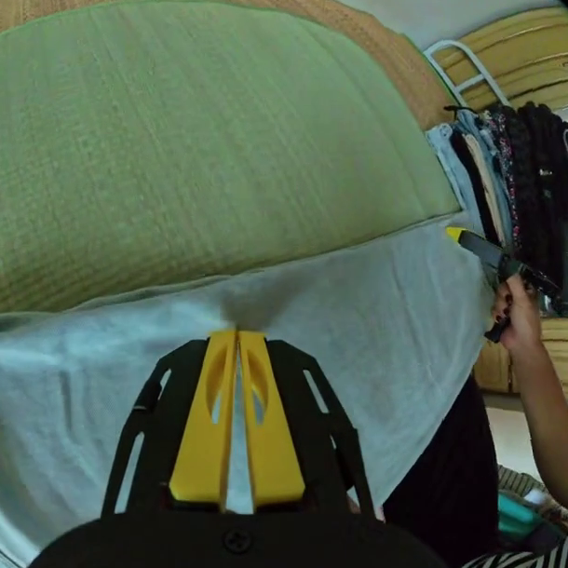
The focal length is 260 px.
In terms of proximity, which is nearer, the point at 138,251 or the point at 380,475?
the point at 138,251

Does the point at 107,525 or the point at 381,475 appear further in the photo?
the point at 381,475

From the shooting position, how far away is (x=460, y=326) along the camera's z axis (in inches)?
18.12

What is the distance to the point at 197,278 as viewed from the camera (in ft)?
0.723

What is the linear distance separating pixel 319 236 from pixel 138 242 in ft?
0.628

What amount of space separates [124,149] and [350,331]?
11.61 inches

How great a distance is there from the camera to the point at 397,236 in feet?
1.244

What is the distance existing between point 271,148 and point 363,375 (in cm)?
28.0

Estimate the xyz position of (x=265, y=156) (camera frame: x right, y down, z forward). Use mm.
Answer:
(-16, -146, 288)

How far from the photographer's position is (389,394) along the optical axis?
305 mm

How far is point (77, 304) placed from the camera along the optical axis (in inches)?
6.38

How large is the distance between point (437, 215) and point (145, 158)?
0.519m

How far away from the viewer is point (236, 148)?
0.270m

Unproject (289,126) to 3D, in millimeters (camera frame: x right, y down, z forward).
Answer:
(13, -207, 319)

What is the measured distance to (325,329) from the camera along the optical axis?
0.861 feet

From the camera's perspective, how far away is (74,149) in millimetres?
180

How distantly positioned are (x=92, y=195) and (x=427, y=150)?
67.3 centimetres

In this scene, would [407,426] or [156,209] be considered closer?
[156,209]

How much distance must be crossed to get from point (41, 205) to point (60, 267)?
6.2 cm

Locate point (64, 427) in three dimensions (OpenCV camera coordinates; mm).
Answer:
(-162, 100, 128)

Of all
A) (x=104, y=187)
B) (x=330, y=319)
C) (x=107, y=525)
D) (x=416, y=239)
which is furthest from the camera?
(x=416, y=239)

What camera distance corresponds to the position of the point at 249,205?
0.862ft

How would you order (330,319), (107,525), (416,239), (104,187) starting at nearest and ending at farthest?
(107,525) → (104,187) → (330,319) → (416,239)
